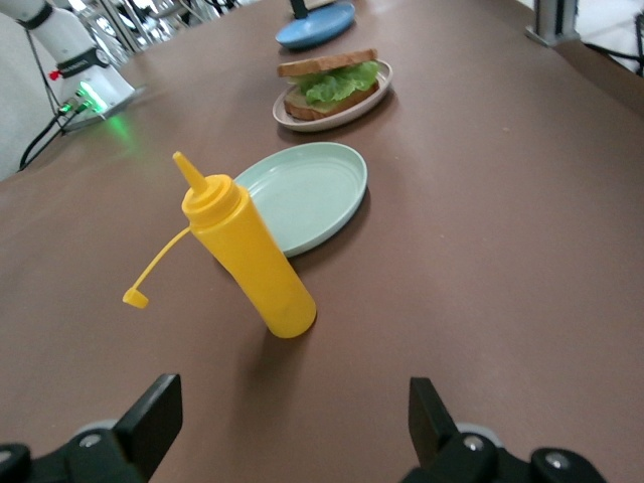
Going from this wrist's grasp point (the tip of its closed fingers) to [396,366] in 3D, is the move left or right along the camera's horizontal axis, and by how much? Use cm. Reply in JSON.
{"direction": "right", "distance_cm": 6.4}

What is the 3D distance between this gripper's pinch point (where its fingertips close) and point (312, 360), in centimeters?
15.3

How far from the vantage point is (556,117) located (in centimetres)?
42.5

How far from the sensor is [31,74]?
1.329 metres

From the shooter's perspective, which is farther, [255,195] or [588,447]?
[255,195]

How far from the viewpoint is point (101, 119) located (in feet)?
3.489

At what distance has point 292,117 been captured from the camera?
0.642m

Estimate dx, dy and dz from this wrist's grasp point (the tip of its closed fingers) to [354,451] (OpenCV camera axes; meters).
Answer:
(0.031, 0.076, 0.090)

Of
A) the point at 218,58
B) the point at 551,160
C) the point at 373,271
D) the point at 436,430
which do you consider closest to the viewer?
the point at 436,430

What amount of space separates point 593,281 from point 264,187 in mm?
371

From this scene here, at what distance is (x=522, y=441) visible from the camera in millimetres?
227

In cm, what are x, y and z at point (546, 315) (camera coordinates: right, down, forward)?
(15.8, 5.1, 27.5)

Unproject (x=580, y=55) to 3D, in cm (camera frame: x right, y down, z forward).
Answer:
(32.9, -24.2, 49.7)

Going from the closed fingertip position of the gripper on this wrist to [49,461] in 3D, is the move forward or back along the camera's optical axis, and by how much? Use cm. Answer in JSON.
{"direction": "back", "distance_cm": 6.1}

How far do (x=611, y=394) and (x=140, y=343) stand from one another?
0.394m

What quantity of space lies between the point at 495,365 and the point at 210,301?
0.274 metres

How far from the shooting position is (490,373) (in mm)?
260

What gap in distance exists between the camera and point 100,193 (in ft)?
2.305

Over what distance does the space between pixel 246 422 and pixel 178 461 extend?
0.057 meters

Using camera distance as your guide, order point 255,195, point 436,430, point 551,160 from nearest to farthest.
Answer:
point 436,430 < point 551,160 < point 255,195

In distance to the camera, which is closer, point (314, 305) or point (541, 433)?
point (541, 433)

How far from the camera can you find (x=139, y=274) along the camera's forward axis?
0.483m

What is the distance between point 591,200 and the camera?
1.087 feet

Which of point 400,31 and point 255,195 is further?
point 400,31

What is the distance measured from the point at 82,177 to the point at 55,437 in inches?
23.70

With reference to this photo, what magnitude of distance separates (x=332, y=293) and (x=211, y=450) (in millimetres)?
157

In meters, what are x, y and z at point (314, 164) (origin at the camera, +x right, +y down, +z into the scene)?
(-0.013, -0.102, 0.505)
